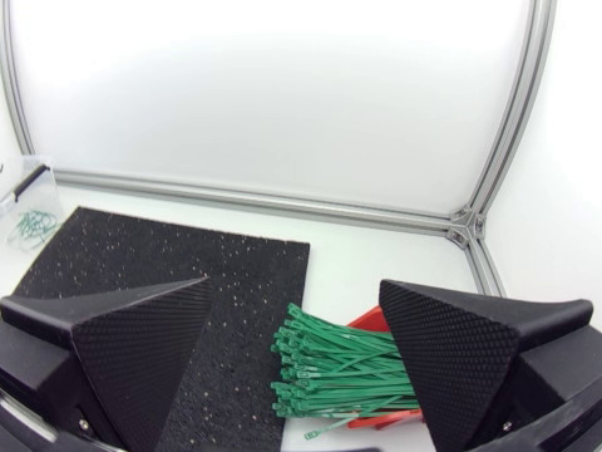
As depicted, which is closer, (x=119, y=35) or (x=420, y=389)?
(x=420, y=389)

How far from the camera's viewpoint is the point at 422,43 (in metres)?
0.389

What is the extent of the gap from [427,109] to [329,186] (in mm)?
266

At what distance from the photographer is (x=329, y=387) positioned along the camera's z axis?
0.920 ft

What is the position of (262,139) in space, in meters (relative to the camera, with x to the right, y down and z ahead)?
(-0.078, -0.175, 0.562)

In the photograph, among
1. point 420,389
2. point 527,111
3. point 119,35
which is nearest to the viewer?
point 420,389

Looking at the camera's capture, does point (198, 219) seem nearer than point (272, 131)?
No

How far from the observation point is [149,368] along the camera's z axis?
6.3 centimetres

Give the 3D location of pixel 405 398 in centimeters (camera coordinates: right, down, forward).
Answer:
(12.8, 21.4, 28.9)

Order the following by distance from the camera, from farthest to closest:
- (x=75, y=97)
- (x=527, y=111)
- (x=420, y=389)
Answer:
1. (x=75, y=97)
2. (x=527, y=111)
3. (x=420, y=389)

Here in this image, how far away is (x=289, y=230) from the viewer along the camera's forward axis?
1.950 ft

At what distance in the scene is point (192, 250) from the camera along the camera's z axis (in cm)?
51.4

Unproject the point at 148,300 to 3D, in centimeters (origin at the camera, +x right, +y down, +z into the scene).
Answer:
(-3.9, 2.0, 6.4)

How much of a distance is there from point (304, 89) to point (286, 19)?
13.8 cm

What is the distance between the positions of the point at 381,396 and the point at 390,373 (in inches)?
1.26

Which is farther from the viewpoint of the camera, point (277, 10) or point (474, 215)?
point (474, 215)

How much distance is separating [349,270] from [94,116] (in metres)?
0.711

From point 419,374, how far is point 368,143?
1.702 ft

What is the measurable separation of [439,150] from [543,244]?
284mm

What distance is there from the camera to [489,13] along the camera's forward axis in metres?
0.314

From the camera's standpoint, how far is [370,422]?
0.807 feet

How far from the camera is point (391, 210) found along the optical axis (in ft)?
2.025

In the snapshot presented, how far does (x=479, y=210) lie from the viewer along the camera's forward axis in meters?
0.552
